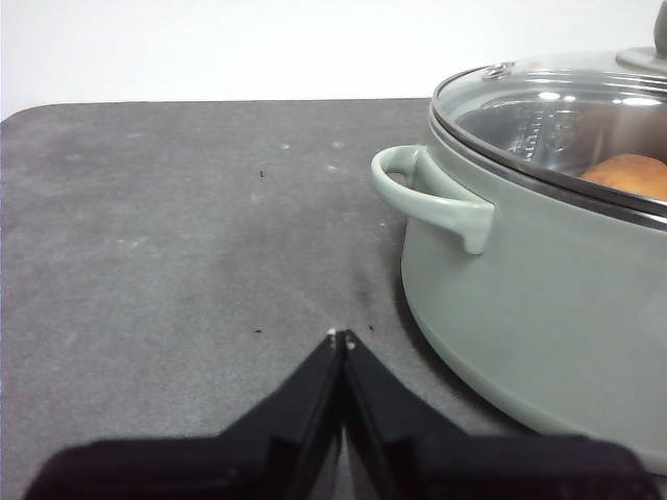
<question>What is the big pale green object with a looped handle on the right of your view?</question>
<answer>It is a cooking pot.</answer>
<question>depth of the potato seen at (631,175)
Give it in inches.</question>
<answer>11.7 inches.</answer>
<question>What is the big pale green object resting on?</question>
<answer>A dark grey surface</answer>
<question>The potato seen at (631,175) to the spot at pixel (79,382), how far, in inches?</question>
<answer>13.7 inches.</answer>
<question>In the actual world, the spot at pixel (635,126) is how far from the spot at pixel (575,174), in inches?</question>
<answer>1.9 inches.</answer>
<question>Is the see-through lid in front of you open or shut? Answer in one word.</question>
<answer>Shut</answer>
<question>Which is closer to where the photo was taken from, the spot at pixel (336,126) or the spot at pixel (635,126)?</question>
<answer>The spot at pixel (635,126).</answer>
